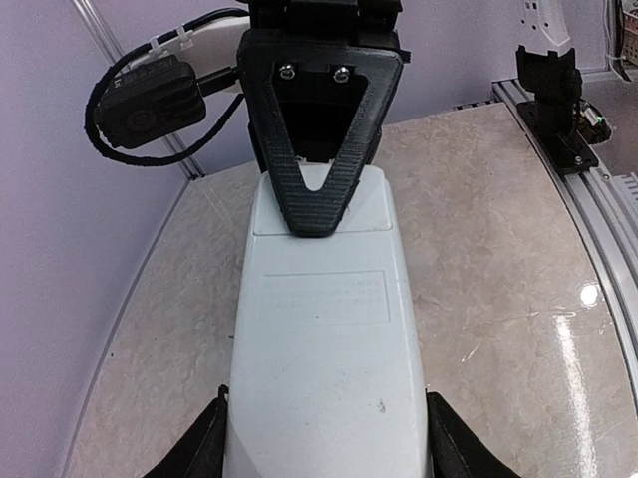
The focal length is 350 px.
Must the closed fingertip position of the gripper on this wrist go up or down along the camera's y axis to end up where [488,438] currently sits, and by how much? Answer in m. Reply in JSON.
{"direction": "down", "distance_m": 0.119}

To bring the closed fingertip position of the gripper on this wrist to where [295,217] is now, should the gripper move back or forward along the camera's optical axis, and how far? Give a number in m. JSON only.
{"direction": "forward", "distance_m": 0.021}

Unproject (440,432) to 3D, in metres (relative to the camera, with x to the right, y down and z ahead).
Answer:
(0.028, 0.045, 0.071)

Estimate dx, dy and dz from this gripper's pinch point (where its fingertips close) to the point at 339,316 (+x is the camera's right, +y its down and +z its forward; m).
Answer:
(0.004, -0.029, 0.003)

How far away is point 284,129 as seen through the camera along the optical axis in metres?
0.12

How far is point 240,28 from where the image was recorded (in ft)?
0.48

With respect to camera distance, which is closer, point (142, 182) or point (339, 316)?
point (339, 316)

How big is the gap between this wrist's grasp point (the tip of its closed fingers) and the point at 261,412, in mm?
22

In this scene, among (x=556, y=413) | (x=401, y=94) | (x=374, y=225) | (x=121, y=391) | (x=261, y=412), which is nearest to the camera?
(x=261, y=412)

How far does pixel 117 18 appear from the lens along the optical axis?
0.57 m

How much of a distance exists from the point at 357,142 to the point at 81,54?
748 mm

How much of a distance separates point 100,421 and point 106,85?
0.49 m

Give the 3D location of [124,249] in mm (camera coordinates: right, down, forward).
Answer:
(-389, 19, 626)

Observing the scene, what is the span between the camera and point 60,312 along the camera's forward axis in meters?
0.47

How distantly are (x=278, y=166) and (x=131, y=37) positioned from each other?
2.473 feet

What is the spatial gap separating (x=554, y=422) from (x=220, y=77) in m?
0.35

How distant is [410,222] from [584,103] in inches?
15.38

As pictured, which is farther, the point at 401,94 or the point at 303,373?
the point at 401,94

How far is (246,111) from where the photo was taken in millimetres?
731

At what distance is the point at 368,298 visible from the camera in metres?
0.10

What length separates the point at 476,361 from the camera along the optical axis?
29.6 cm

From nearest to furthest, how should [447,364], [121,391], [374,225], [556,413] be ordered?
[374,225]
[556,413]
[447,364]
[121,391]

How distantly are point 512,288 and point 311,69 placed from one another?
0.31 m

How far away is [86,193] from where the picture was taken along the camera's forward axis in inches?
21.73

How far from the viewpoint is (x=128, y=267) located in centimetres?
62.7

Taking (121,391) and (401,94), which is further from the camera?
(401,94)

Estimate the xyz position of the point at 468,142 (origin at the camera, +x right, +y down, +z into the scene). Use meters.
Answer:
(0.236, -0.155, 0.516)
